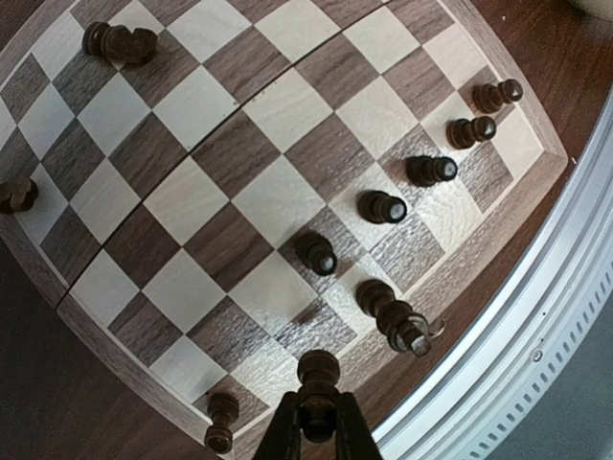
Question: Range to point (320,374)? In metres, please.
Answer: Close to 0.108 m.

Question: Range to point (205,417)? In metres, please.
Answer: Close to 0.151 m.

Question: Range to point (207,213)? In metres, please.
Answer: Close to 0.137 m.

